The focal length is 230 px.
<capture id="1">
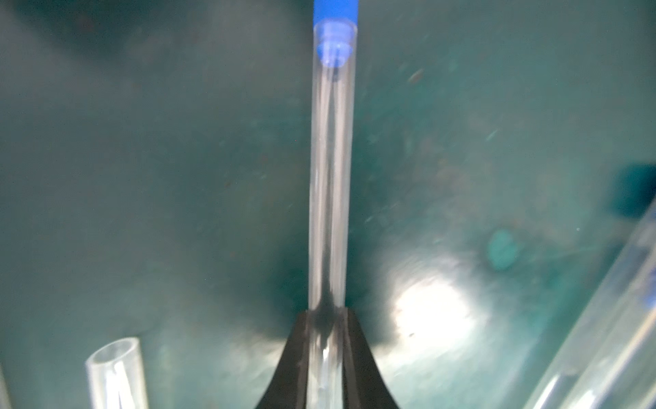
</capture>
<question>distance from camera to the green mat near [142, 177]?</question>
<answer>9.2 cm.</answer>
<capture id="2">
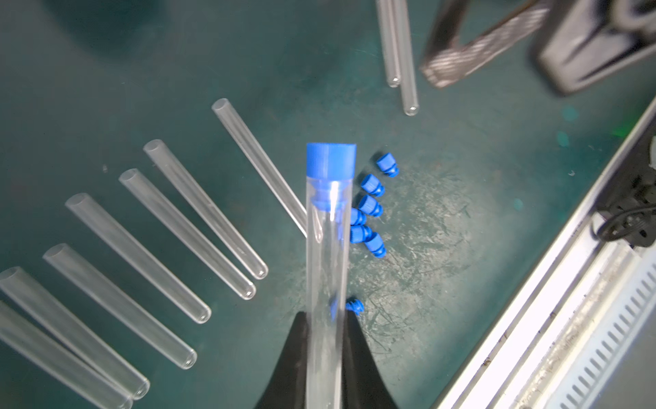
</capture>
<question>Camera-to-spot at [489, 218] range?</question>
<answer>23.9 cm.</answer>
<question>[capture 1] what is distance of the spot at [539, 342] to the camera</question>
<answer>9.1 cm.</answer>
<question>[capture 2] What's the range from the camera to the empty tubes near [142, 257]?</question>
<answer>20.2 cm.</answer>
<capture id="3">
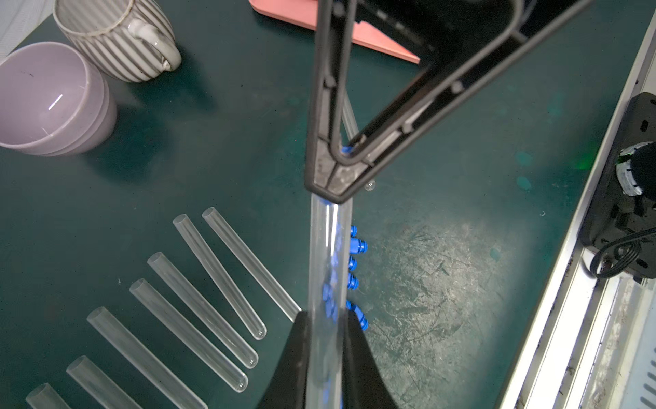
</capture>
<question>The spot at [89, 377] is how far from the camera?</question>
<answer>22.2 cm.</answer>
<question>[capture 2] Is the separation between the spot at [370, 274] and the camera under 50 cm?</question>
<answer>Yes.</answer>
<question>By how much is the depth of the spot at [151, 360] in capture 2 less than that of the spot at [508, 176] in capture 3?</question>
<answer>5.8 cm.</answer>
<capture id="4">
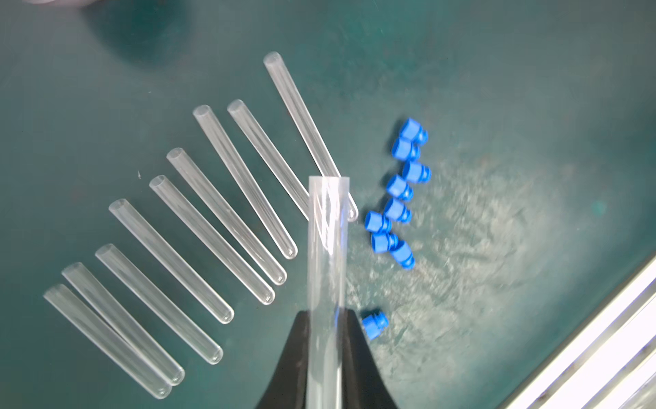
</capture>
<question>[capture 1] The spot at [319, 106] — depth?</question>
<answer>8.5 cm.</answer>
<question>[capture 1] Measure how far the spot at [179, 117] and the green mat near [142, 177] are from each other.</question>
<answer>2.8 cm.</answer>
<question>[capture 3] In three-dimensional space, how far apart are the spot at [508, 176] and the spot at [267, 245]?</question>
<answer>28.0 cm.</answer>
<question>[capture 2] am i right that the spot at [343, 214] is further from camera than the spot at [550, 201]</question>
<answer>No.</answer>
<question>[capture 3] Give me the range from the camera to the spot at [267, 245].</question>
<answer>24.6 cm.</answer>
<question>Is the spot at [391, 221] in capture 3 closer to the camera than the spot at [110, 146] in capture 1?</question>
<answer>No.</answer>
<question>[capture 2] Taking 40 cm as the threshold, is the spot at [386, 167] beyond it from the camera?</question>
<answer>No.</answer>
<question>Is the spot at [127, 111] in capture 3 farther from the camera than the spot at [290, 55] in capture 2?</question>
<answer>Yes.</answer>
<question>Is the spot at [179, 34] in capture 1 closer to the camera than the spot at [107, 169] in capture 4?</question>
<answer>Yes.</answer>
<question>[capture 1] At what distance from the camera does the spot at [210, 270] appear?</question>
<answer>9.4 cm.</answer>
